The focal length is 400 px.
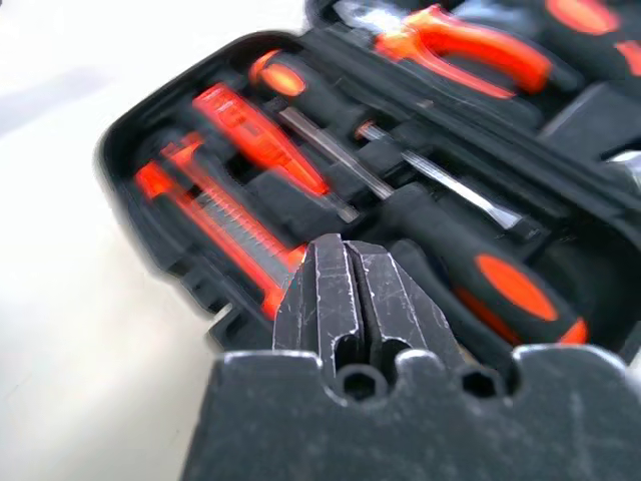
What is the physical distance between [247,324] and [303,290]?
0.088 m

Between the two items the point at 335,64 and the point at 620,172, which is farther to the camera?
the point at 335,64

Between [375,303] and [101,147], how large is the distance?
19.4cm

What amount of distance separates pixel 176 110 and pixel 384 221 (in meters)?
0.139

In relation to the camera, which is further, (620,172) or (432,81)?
(432,81)

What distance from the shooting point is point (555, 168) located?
0.164m

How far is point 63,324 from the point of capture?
0.192m

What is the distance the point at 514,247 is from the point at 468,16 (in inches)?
5.83

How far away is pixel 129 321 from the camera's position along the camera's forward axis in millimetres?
187

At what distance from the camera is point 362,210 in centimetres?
17.8

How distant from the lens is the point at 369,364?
6.7 centimetres

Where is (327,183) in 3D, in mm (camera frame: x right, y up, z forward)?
(5, 26, 183)

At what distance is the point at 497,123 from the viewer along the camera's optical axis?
0.584 feet

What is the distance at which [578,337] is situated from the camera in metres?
0.137

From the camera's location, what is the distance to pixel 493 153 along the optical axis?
6.73 inches

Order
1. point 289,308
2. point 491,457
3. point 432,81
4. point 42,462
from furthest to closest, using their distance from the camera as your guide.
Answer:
point 432,81, point 42,462, point 289,308, point 491,457

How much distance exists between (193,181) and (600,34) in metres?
0.218

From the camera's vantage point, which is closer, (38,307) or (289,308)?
(289,308)

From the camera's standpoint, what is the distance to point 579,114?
0.588ft

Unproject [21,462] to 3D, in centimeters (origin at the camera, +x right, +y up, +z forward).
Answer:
(-12.1, -9.1, 16.0)

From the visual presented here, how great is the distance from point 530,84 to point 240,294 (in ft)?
0.579

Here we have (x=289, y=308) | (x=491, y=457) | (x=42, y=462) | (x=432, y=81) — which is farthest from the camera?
(x=432, y=81)

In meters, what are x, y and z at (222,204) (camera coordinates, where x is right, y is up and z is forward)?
(-0.045, 0.017, 0.189)
